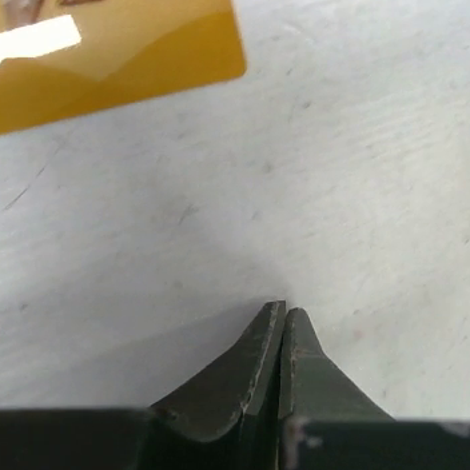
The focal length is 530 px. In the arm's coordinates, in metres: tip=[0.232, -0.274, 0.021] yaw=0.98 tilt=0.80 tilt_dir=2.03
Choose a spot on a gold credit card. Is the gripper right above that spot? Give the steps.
Gold credit card: pixel (10, 32)
Where the gripper would land: (277, 312)
Gap right in the image ≈ -0.063 m
Gap up in the image ≈ 0.071 m
Image right, in the arm's axes = (cos(yaw), sin(yaw)) = (cos(0.98), sin(0.98)) = (0.557, 0.830)
Image up, in the arm's axes = (-sin(yaw), cos(yaw)) = (-0.830, 0.557)
Move = gap right · image right + gap up · image up = -0.063 · (0.557, 0.830) + 0.071 · (-0.830, 0.557) = (-0.094, -0.013) m
Goal = tip + move = (0.232, -0.274) + (-0.094, -0.013) = (0.138, -0.287) m
Length of the move = √((-0.094)² + (-0.013)²) = 0.095 m
Lined up (within 0.02 m)? 0.095 ≥ 0.02, so no
